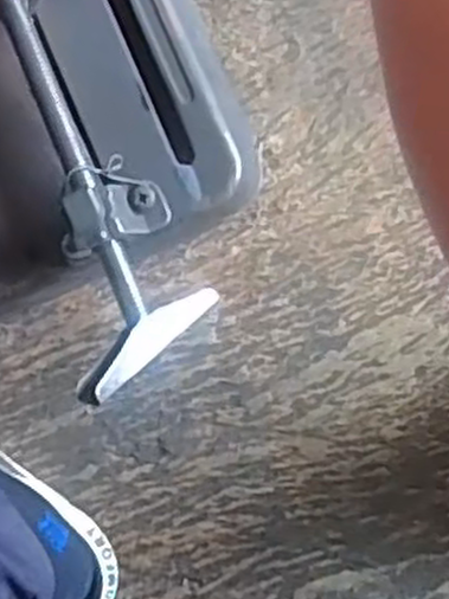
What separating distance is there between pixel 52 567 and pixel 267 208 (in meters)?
0.274

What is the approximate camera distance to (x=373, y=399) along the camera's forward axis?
642mm

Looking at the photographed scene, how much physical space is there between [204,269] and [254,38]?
0.549 feet

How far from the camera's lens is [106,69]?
0.583 meters

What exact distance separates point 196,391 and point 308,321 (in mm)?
95

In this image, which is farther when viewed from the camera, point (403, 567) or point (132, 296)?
point (403, 567)

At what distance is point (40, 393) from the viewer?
0.677m

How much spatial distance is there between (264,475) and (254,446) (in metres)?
0.021

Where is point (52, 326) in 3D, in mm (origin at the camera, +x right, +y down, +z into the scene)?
(-125, 19, 671)

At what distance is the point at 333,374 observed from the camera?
0.645 meters

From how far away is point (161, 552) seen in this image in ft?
2.208

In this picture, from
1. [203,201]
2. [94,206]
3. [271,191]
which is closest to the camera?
[94,206]

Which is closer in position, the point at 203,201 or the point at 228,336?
the point at 203,201

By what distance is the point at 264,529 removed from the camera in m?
0.658

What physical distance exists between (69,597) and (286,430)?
0.597 ft

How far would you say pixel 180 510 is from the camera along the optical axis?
0.669 m

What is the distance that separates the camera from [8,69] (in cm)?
58.9

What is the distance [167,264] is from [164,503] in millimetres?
172

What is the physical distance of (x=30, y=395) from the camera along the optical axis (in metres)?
0.679

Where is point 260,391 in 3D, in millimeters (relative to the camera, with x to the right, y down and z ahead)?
(25, 64, 652)

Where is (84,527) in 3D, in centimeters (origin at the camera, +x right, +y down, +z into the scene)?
(-9.9, 16.1, 66.8)

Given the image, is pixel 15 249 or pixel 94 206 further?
pixel 15 249

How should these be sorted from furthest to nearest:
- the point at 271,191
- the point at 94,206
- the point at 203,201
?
the point at 271,191, the point at 203,201, the point at 94,206
